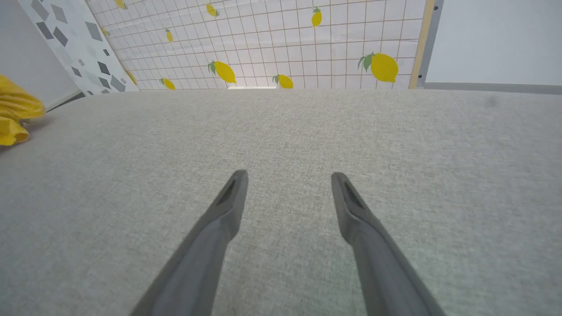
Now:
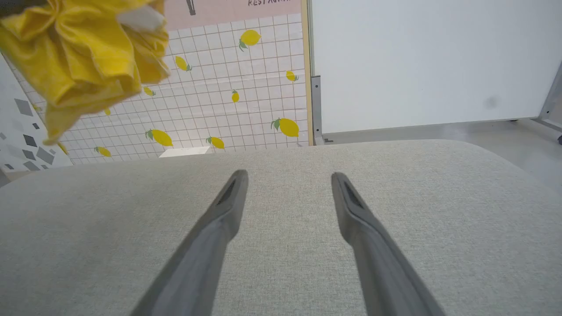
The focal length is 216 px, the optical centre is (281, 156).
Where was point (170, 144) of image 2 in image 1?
[233, 80]
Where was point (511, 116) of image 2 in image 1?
out of view
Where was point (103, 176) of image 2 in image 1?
[141, 107]
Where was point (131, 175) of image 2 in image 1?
[172, 109]
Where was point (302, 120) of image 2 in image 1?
[407, 58]
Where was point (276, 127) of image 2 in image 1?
[366, 66]
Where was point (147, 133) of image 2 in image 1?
[210, 66]
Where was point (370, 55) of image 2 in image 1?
out of view
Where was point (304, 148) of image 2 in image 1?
[462, 91]
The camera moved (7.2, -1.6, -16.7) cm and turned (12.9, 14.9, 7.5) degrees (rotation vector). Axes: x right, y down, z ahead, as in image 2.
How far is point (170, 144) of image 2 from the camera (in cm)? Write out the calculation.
In image 1: (233, 80)
Lens distortion: small
With the camera's turn undone = (233, 80) rotated by (-12.9, -14.9, -7.5) degrees = (166, 138)
Disparity in y = 138 - 144 = -6 px, too small to triangulate
Depth by eye ~ 102.8 cm
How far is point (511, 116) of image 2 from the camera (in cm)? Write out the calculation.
In image 1: out of view, so can't triangulate
Depth by eye ~ 106.3 cm
